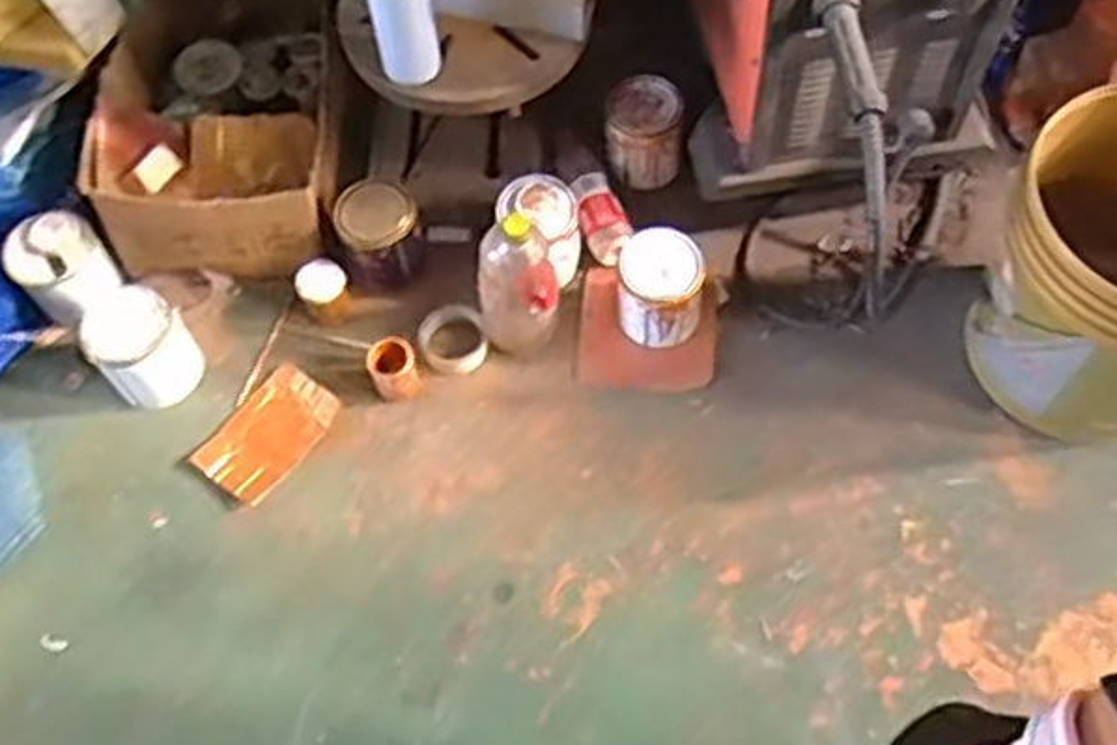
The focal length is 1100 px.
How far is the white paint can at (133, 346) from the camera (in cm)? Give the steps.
Endpoints: (97, 297), (188, 399)
Real span ≈ 17.0 cm
Apparent span = √((188 - 97)² + (399 - 297)²) = 137 px
Depth = focal length × real span / apparent span = 1100 × 17.0 / 137 = 136.5 cm
